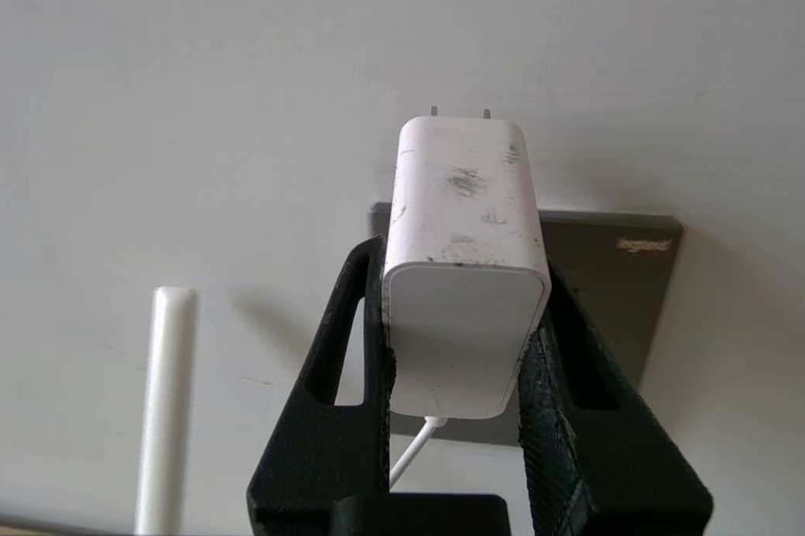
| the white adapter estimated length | 7.0 centimeters |
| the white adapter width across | 2.8 centimeters |
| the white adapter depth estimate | 9.0 centimeters |
